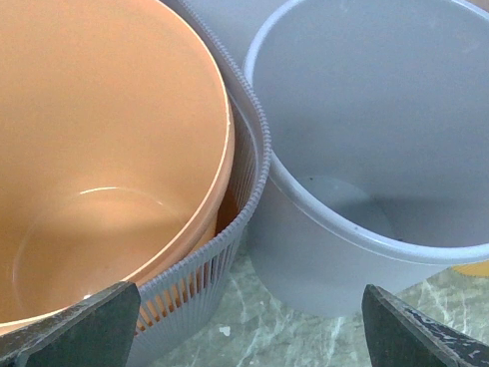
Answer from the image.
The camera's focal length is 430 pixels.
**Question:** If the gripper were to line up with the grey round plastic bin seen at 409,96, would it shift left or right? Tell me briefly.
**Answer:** Confirmed: right.

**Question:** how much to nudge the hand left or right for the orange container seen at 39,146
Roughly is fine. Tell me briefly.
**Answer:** Roughly 0.21 m left.

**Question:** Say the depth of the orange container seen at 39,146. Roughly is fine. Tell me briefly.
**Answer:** Looks like 0.40 m.

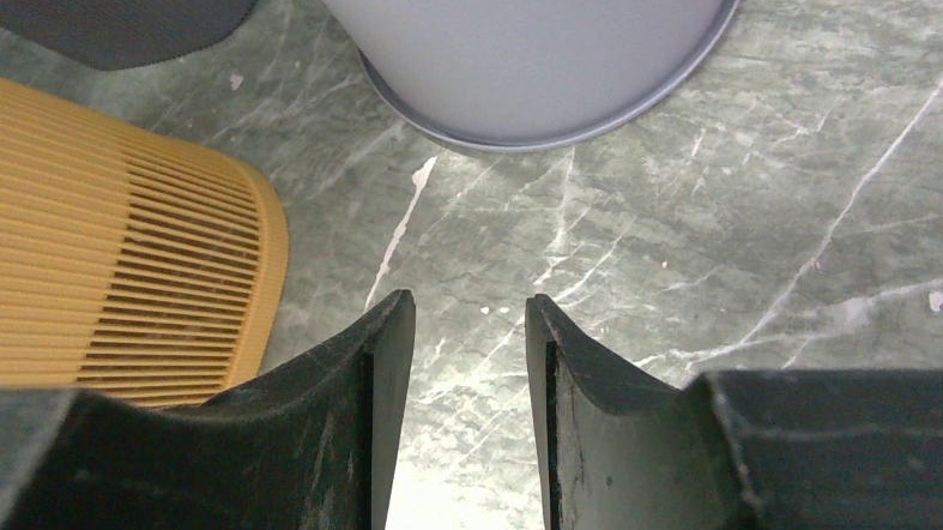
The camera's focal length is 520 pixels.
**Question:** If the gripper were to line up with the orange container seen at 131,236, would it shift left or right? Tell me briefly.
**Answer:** Confirmed: left.

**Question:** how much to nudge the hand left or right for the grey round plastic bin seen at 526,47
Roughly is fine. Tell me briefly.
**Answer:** Roughly 0.02 m right.

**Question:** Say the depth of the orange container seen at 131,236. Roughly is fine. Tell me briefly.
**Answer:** Looks like 0.24 m.

